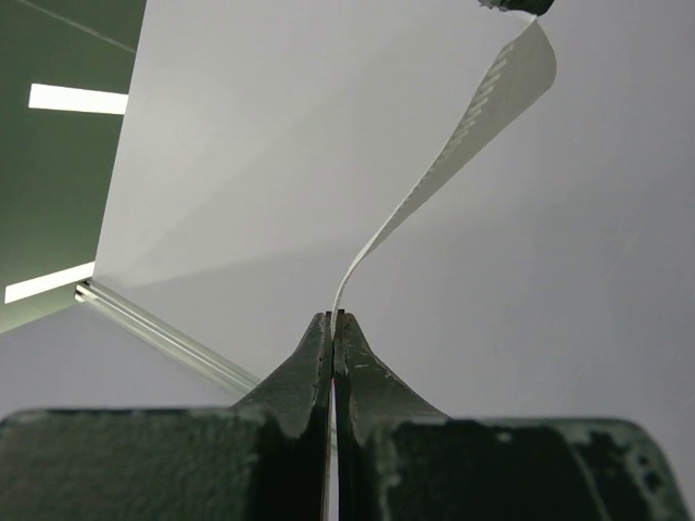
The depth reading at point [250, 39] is 592 mm.
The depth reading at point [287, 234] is 653 mm.
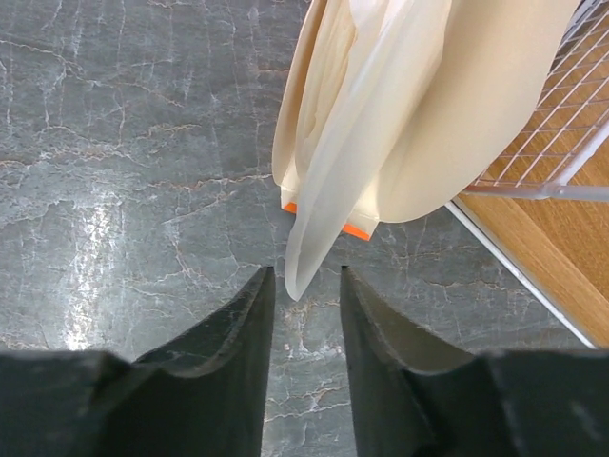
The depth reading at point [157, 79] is 182 mm.
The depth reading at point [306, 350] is 209 mm.
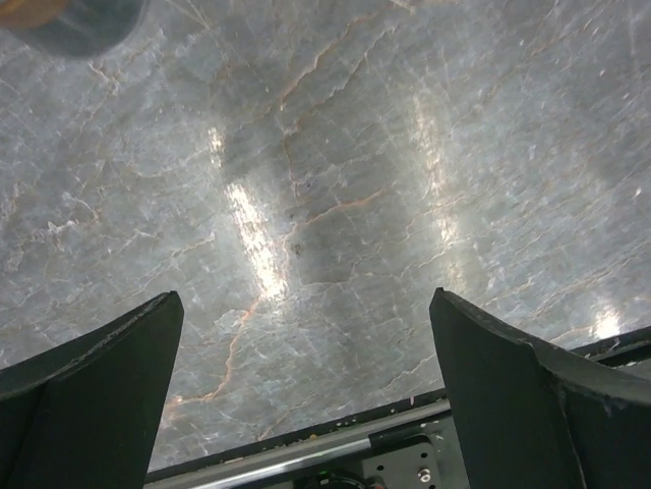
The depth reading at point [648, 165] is 331 mm.
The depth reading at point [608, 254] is 353 mm.
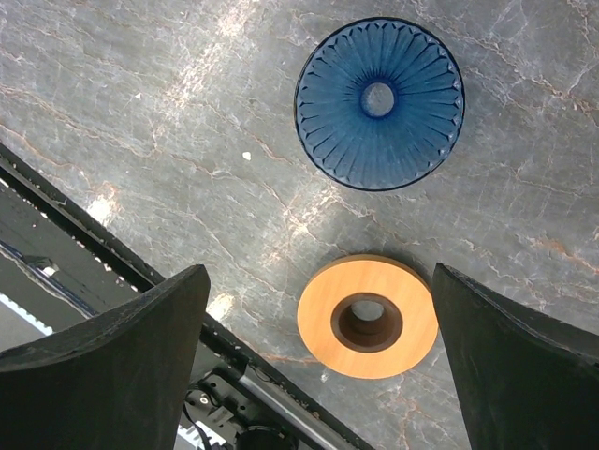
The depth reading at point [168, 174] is 353 mm.
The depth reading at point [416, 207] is 322 mm.
